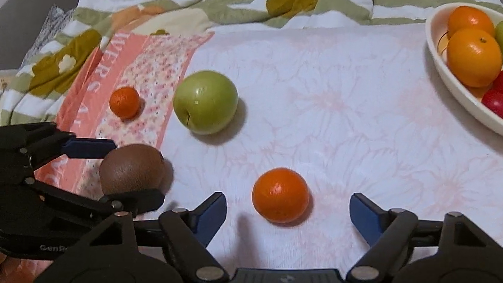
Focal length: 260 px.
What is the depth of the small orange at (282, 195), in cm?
17.2
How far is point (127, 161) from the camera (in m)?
0.18
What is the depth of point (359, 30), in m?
0.28
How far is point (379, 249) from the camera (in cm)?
6.8
